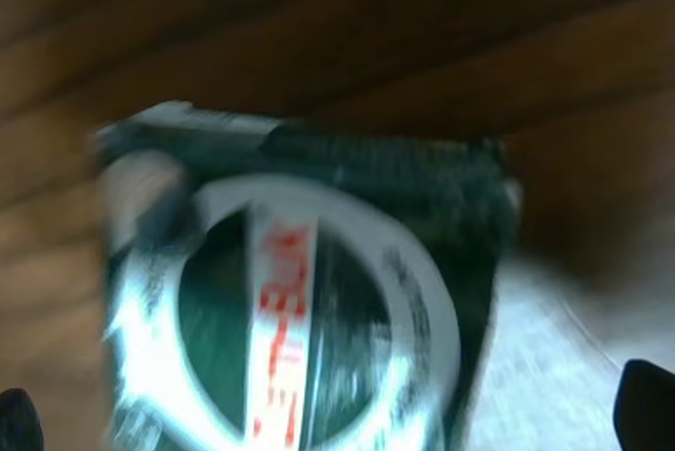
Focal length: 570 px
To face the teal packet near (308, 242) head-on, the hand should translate 1 millimeter to the left and 33 millimeters up.
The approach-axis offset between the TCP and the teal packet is 5 millimeters.
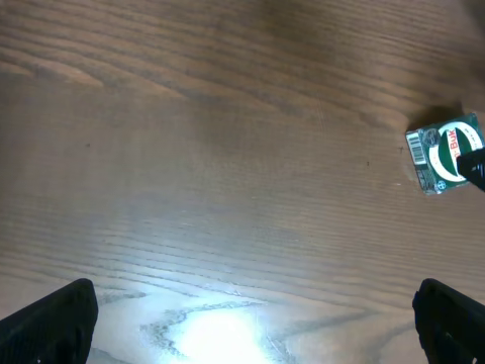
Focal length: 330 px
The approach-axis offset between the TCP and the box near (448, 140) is 223 millimeters.
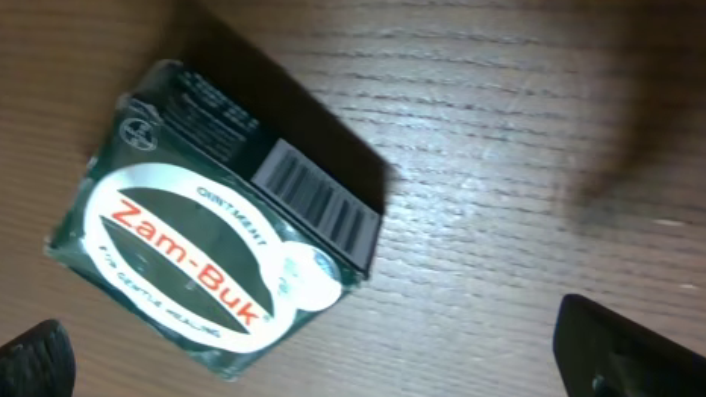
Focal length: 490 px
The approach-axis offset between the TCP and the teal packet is 22 millimeters.
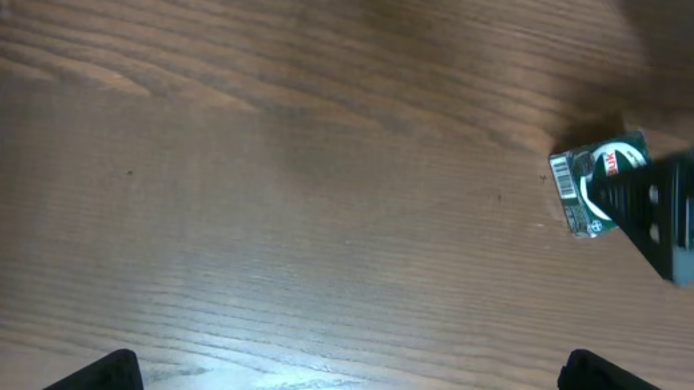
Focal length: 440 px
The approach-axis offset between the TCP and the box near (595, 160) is 223 millimeters.
